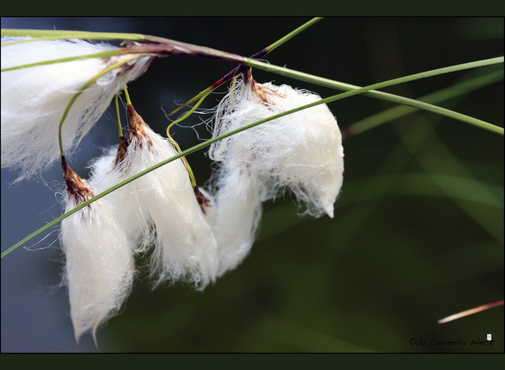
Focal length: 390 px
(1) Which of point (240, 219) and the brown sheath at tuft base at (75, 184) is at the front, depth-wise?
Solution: The brown sheath at tuft base at (75, 184)
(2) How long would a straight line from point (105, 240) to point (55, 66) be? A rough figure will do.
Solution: 0.04 meters
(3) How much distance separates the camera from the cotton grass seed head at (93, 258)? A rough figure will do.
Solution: 0.08 meters
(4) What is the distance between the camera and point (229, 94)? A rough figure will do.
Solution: 0.08 meters
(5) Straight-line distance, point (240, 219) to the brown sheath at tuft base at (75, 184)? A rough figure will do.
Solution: 0.05 meters
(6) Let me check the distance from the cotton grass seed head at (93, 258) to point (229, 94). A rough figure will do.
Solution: 0.04 meters
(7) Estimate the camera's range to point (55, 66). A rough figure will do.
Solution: 0.06 meters
